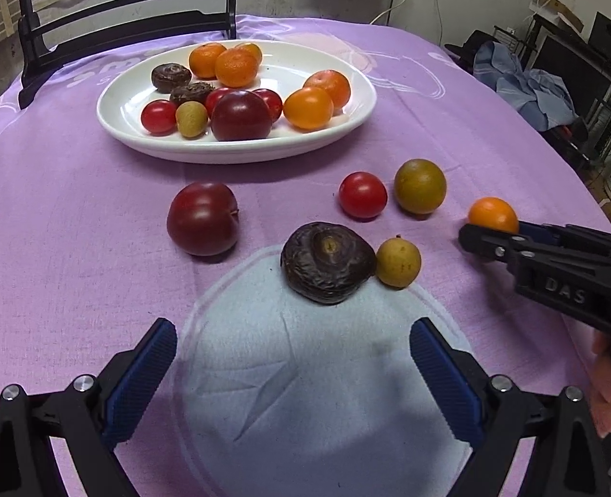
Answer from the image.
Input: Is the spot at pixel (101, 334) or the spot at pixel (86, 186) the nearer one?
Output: The spot at pixel (101, 334).
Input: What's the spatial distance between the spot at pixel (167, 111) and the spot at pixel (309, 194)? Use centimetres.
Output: About 12.9 cm.
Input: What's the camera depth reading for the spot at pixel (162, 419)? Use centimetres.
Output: About 10.6 cm.
